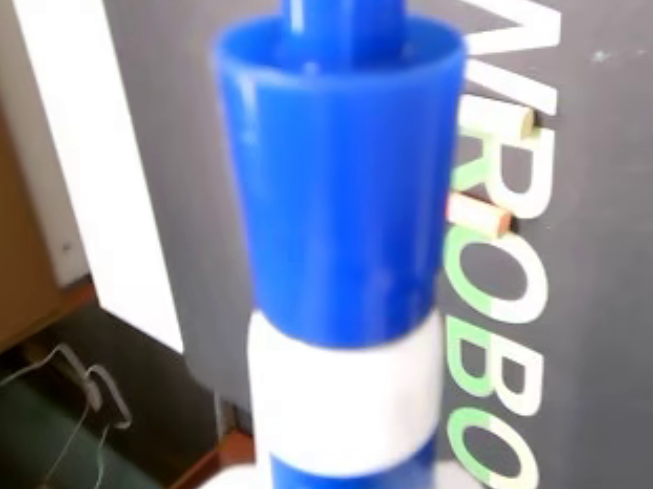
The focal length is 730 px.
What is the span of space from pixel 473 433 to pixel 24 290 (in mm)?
372

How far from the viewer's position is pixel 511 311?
0.801 ft

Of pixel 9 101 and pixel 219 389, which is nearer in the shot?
pixel 219 389

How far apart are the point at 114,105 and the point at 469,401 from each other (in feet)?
0.689

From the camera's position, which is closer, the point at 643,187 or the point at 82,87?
the point at 643,187

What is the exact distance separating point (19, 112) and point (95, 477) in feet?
6.147

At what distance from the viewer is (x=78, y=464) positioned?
7.242 ft

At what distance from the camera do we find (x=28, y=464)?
86.76 inches

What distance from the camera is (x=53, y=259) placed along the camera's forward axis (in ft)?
1.805

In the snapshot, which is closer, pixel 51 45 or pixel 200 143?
pixel 200 143

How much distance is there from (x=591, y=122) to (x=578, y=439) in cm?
11.6

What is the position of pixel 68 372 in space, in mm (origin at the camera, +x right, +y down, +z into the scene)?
(-783, 383, 2355)

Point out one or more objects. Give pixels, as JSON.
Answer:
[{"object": "blue marker", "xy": [339, 278]}]

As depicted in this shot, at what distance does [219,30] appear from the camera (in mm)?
274

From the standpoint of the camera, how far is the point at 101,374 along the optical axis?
2202 mm

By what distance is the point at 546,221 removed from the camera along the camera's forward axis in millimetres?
217

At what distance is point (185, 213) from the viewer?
0.351 meters

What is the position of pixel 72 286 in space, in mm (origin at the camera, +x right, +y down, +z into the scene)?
(-189, 30, 570)
